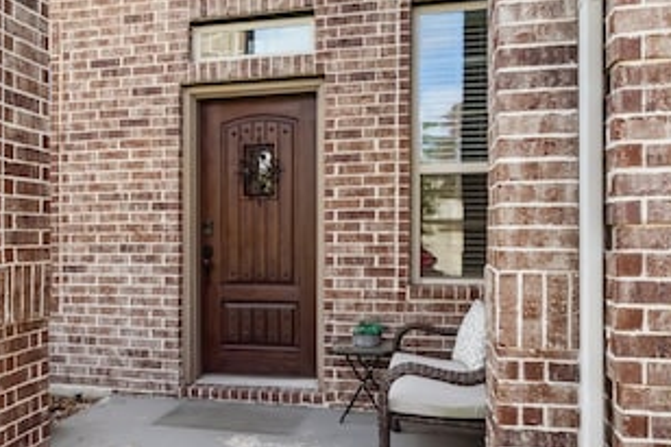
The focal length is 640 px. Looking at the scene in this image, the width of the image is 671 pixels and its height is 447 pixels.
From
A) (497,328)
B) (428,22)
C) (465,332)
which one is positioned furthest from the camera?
(428,22)

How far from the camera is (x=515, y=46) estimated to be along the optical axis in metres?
2.16

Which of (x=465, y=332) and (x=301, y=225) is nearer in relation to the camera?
(x=465, y=332)

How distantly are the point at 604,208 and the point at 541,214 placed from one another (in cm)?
18

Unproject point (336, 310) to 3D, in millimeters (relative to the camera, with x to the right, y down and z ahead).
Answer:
(-16, 583, 4345)

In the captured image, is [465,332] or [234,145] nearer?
[465,332]

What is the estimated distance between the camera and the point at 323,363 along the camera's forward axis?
4.35 m

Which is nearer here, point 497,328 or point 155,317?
point 497,328

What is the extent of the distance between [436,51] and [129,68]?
2.15m

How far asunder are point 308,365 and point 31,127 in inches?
103

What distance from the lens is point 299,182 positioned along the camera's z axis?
14.8 ft

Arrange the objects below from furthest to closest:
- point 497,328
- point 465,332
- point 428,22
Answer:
point 428,22 > point 465,332 > point 497,328

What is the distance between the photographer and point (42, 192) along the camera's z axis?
2792mm

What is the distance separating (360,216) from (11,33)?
2452 mm

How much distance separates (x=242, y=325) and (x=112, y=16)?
247 centimetres

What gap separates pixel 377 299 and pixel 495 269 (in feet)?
7.07

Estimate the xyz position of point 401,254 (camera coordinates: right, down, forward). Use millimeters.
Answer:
(408, 200, 4303)

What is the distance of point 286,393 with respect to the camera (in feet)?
14.4

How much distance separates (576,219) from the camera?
2133mm

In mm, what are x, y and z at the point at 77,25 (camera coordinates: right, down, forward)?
(-1937, -1482, 4578)

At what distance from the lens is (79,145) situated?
14.9ft

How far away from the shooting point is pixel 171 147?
4.46 m

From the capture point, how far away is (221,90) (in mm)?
4496
